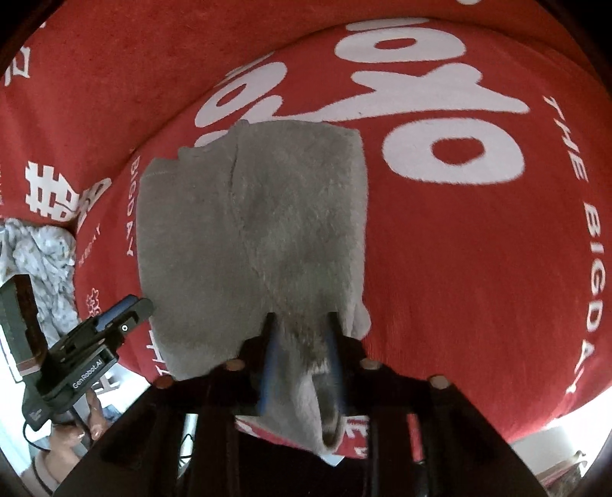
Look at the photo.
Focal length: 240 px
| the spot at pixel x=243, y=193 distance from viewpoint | 16.8 centimetres |
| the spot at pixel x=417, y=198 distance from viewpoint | 14.4 centimetres |
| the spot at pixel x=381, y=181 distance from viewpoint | 15.4 centimetres |
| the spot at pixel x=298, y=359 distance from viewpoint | 13.8 centimetres |
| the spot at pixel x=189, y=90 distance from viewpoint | 21.8 centimetres |
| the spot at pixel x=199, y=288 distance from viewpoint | 18.0 centimetres |
